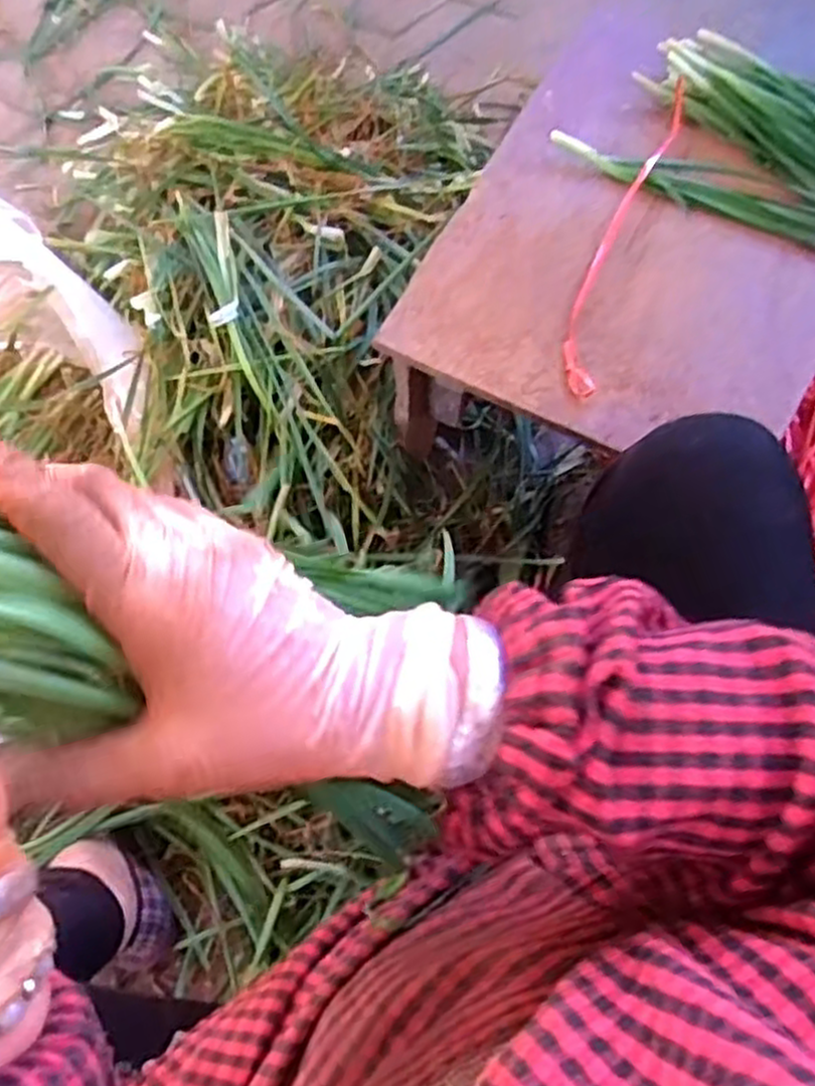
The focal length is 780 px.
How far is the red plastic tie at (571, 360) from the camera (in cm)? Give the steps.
Endpoints: (679, 79), (575, 399)
Real span ≈ 28.5 cm
Span in the image = √((679 − 575)² + (399 − 79)²) = 336 px
Distance from the camera = focal length × real span ÷ span in the image = 780 × 28.5 ÷ 336 = 66.2 cm
